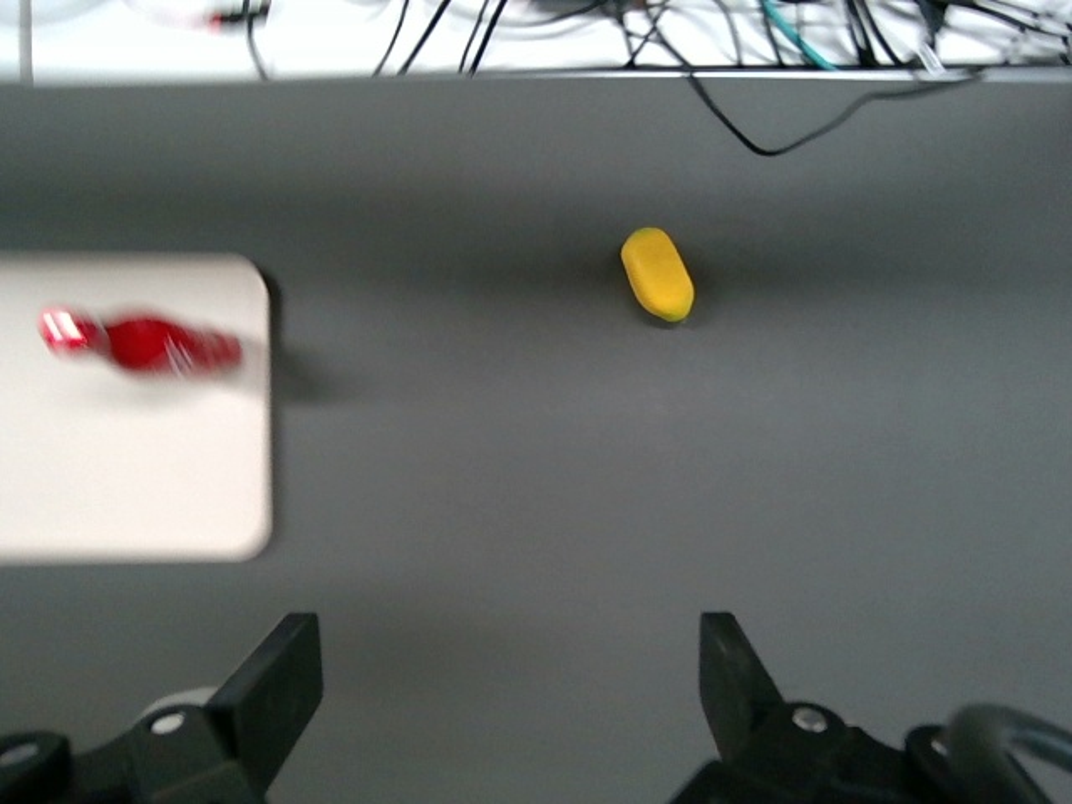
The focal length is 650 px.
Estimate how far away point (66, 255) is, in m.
0.589
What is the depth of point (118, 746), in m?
0.095
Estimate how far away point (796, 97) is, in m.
0.593
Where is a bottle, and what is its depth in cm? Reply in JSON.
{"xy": [139, 342], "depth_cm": 45.5}
